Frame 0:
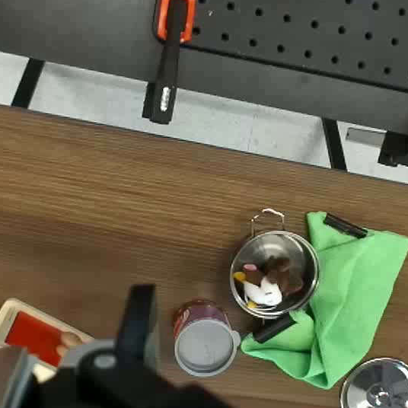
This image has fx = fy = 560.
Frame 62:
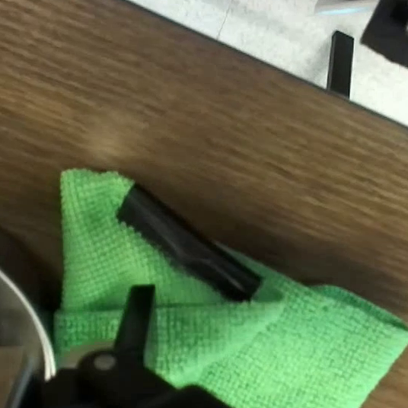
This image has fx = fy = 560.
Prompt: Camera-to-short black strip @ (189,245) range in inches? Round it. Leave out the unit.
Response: 7

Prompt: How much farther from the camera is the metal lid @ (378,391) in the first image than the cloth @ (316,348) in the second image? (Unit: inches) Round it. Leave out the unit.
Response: 19

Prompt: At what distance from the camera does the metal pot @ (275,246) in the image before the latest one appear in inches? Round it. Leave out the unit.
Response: 24

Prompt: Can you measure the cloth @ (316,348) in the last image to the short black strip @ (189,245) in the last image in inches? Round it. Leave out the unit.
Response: 2

